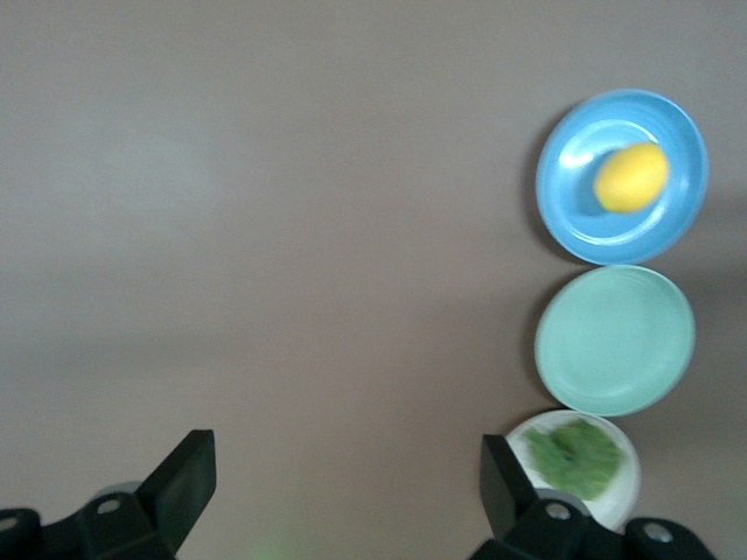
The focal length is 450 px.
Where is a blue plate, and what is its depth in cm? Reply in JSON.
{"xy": [611, 121], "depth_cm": 52.0}
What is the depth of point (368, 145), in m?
0.528
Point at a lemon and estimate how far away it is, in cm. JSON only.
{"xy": [632, 177], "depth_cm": 48.5}
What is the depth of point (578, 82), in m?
0.520
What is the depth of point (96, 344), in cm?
56.8
